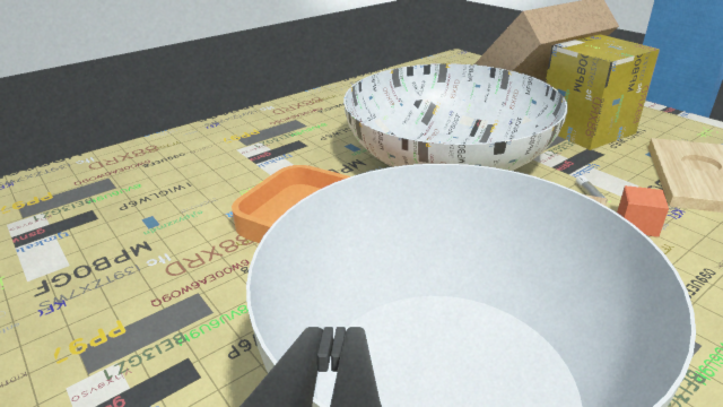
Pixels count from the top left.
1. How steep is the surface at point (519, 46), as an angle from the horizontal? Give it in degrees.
About 90 degrees
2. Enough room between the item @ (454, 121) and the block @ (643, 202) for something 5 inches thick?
No
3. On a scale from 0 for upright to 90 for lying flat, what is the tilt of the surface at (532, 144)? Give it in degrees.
About 8 degrees
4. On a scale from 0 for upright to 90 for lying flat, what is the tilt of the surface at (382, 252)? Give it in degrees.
About 20 degrees
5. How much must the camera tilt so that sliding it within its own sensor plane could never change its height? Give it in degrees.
About 58 degrees
